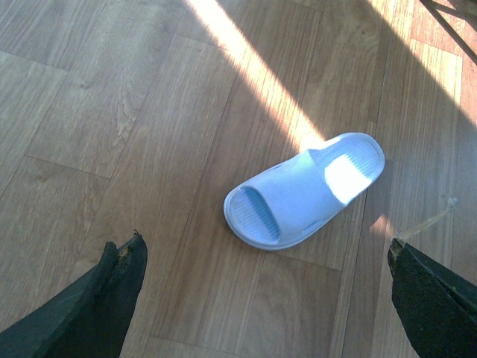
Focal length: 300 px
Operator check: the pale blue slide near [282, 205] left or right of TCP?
right
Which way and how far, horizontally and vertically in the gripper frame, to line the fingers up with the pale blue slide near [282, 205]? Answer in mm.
46mm right / 141mm down
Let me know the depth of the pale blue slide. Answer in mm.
371mm
